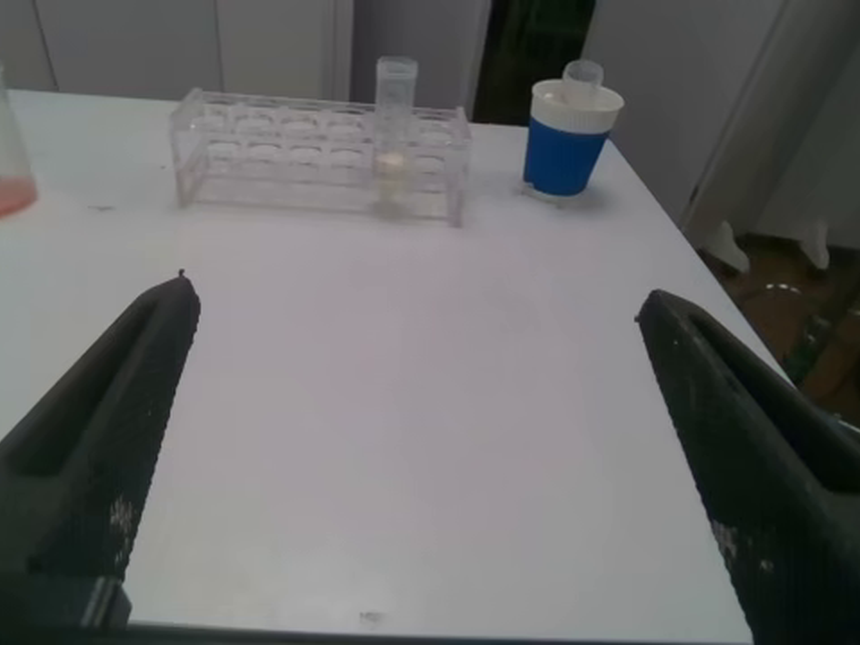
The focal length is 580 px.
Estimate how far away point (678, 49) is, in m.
1.389
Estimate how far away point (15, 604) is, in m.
0.059
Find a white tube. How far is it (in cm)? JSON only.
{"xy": [396, 122], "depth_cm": 46.3}
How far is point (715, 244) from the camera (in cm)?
173.1
